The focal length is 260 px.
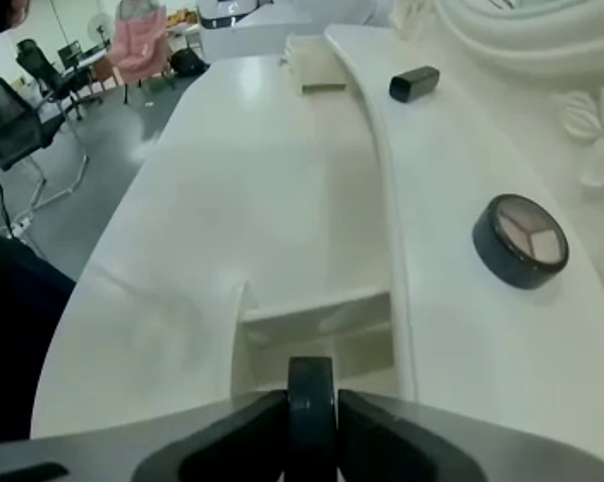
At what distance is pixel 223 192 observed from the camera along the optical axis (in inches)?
11.15

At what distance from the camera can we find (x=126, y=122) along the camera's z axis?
2.232m

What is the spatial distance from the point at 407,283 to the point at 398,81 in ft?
0.636

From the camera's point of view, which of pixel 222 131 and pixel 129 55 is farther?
pixel 129 55

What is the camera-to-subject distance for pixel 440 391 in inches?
3.25

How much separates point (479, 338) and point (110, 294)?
11.03 inches

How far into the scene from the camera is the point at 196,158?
330 mm

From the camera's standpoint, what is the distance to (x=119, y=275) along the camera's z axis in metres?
0.221

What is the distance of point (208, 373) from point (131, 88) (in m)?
4.060

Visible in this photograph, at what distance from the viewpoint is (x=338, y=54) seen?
361 millimetres

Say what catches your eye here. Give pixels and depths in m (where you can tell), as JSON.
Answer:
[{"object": "small pale box", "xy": [316, 81], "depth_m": 0.423}, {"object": "round eyeshadow compact", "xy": [524, 241], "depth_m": 0.100}, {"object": "small open drawer", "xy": [314, 331]}, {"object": "dark lipstick tube", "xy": [414, 83], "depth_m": 0.207}]

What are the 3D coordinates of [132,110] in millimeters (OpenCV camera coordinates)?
(-1789, -1415, 2391)

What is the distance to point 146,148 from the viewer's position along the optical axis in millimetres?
1869

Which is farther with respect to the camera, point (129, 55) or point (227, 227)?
point (129, 55)

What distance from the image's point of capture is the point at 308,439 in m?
0.086

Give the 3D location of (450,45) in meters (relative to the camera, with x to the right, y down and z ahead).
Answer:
(0.168, -0.233, 0.242)

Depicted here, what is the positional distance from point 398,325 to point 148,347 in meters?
0.185

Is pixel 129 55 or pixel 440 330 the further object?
pixel 129 55
